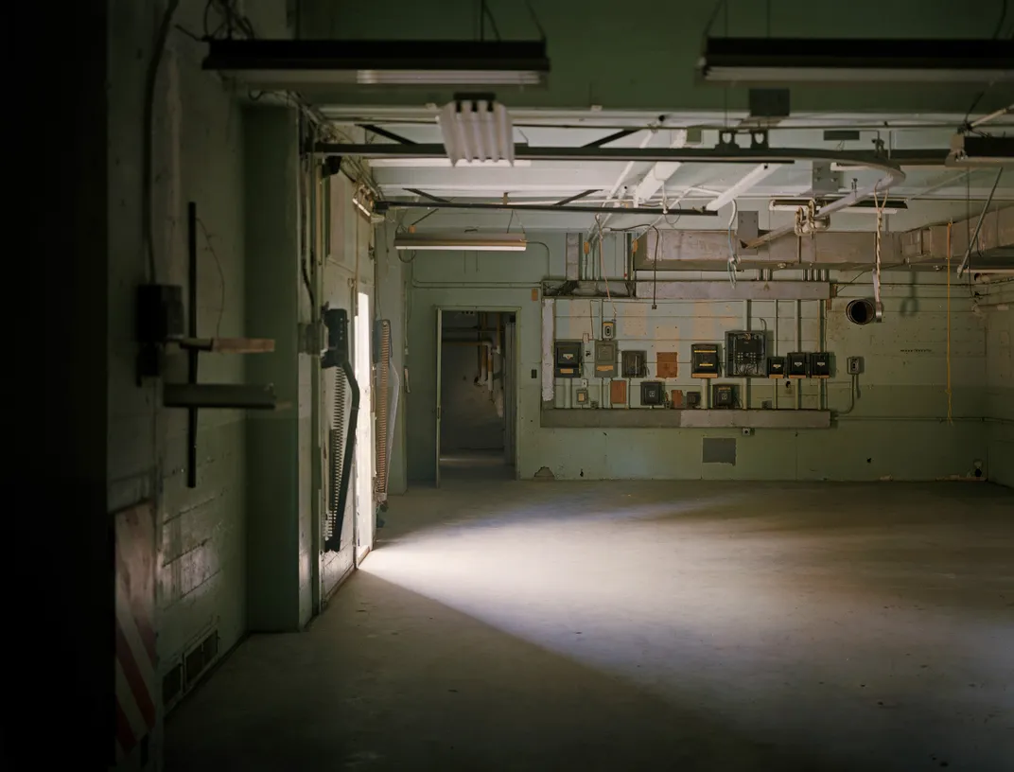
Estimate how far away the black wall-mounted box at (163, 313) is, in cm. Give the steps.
Opposite edges: (160, 284), (160, 343)
True size ≈ 18.5 cm
Size in pixels = 343 - 284 = 59 px
Focal length ≈ 840 px
Distance from the camera = focal length × true size / size in pixels = 840 × 18.5 / 59 = 263.4 cm
